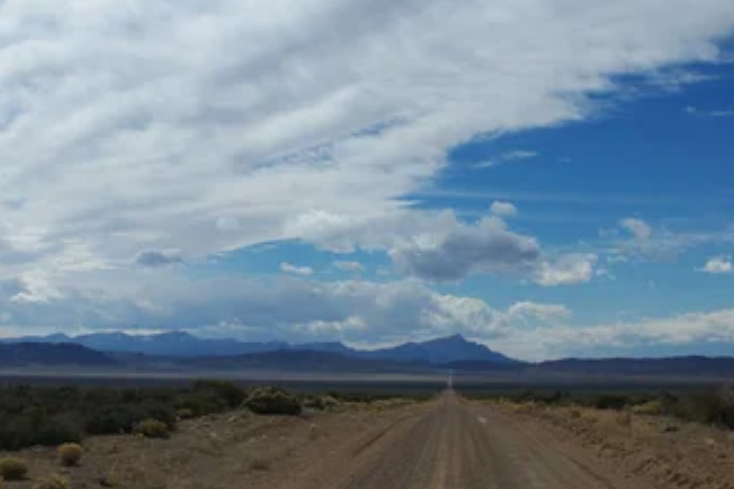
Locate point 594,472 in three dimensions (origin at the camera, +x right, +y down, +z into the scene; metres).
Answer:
(5.81, 5.80, 28.87)

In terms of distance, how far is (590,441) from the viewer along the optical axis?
41.0 meters

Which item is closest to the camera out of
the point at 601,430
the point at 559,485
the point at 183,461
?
the point at 559,485

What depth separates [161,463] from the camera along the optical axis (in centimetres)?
2931

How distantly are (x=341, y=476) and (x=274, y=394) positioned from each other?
35722 millimetres

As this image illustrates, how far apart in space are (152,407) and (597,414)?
2407 centimetres

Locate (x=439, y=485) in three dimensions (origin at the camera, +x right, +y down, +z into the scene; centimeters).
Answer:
(158, 525, 2480)

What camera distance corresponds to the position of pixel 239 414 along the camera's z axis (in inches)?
2136

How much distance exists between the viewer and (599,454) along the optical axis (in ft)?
115

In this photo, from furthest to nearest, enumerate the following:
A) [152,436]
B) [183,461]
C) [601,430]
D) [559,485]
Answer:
1. [601,430]
2. [152,436]
3. [183,461]
4. [559,485]

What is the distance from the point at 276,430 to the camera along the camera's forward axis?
1810 inches

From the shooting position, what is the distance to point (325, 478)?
2662 centimetres

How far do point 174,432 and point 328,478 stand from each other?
14.9 meters

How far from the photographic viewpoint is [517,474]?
1088 inches

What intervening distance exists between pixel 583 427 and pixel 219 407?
19.0m

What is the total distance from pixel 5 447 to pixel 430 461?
11.5 m

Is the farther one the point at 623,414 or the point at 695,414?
the point at 623,414

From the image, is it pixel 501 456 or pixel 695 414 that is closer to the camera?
pixel 501 456

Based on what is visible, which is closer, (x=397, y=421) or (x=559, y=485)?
(x=559, y=485)

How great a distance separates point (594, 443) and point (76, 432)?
694 inches

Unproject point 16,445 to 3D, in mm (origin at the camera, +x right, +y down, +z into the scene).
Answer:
(-9351, 5372, 30669)

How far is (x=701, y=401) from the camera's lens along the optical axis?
4688 centimetres

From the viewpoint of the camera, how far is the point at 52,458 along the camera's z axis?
28.8m
